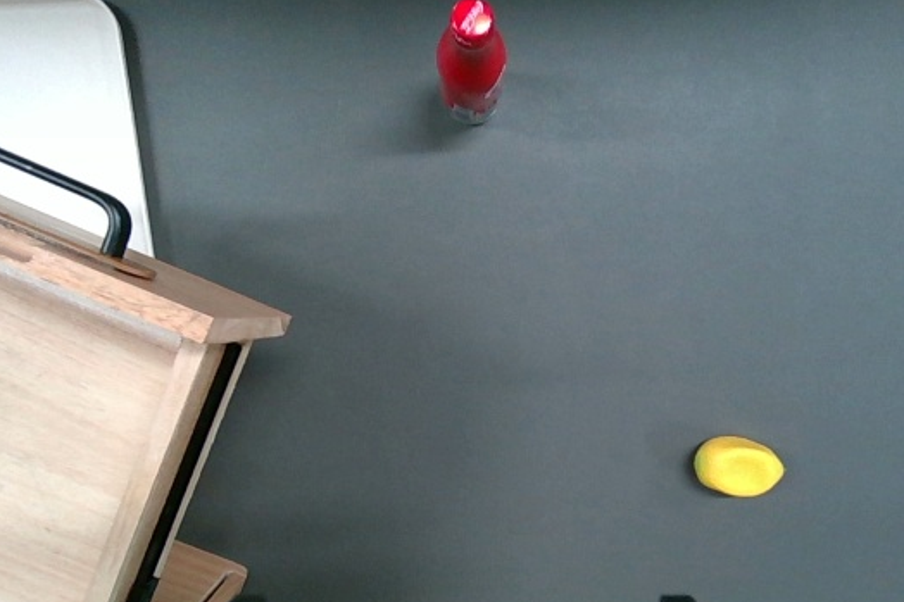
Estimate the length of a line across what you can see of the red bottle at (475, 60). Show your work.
Real size ≈ 5.1 cm
Edges: (437, 60), (506, 60)
Size in pixels = 506 - 437 = 69 px
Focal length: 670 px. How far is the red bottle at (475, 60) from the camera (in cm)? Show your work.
Distance from the camera = focal length * real size / size in pixels = 670 * 5.1 / 69 = 49.5 cm
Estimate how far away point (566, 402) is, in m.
0.657
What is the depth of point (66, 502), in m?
0.432
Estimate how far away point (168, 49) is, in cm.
58.7
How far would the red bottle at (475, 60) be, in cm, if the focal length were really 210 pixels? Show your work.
Distance from the camera = focal length * real size / size in pixels = 210 * 5.1 / 69 = 15.5 cm
